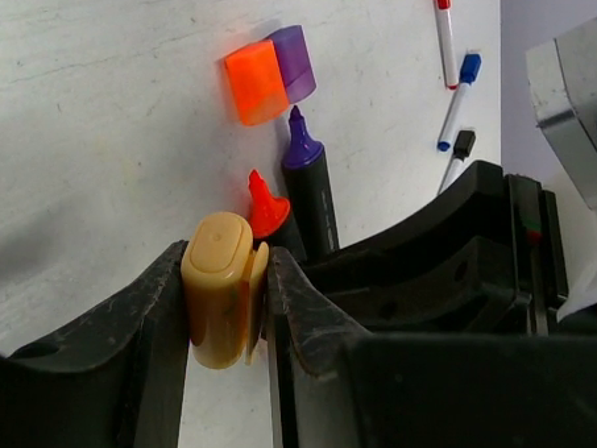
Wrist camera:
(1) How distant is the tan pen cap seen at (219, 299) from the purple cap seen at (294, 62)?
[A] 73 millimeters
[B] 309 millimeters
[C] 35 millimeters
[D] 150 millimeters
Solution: D
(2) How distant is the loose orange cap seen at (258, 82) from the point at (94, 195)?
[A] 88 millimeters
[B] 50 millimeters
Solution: A
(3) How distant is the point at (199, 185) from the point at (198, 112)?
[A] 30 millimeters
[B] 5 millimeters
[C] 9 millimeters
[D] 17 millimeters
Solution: A
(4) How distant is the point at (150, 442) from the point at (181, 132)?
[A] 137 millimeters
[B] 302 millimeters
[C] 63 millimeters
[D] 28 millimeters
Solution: A
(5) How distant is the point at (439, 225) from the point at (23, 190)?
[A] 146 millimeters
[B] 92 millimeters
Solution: A
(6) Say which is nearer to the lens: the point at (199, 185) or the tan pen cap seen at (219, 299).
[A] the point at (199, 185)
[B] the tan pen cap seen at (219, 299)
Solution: B
